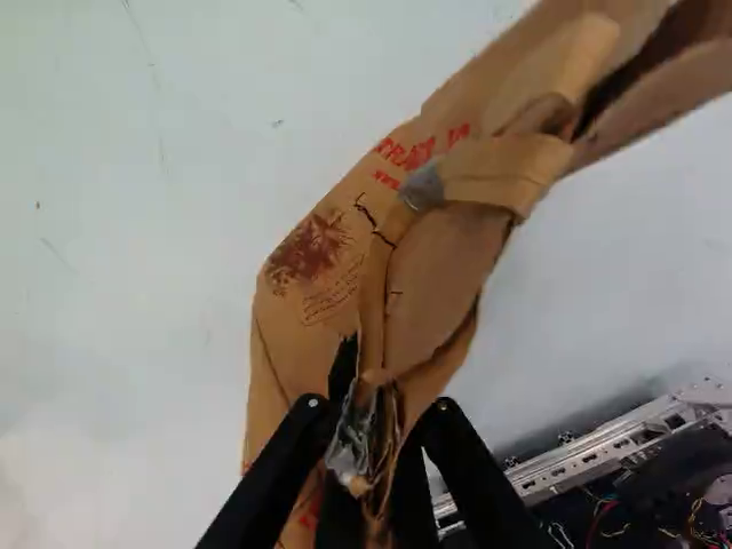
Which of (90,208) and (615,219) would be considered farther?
(90,208)

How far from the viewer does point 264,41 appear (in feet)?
1.078

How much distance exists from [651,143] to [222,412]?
29.13 inches

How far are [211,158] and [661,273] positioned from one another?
636 millimetres

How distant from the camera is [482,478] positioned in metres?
0.092

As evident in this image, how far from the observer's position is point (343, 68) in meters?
0.330

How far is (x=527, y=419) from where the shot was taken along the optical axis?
45.6 cm

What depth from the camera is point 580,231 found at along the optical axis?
13.86 inches

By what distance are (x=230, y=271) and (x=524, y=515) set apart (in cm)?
43.1

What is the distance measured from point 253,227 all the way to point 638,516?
0.668 m

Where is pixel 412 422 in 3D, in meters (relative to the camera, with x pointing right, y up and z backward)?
(0.015, -0.058, -0.115)

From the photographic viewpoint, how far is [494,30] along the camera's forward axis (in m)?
0.303

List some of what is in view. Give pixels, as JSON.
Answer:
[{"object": "folded paper handle", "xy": [499, 172]}]

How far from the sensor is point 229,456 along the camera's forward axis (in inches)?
20.05

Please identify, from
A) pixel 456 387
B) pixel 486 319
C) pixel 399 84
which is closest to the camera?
pixel 399 84

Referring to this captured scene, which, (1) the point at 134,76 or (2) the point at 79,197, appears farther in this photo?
(2) the point at 79,197

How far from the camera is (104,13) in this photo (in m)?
0.332

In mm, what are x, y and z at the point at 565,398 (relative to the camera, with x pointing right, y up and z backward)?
(307, -186, -439)
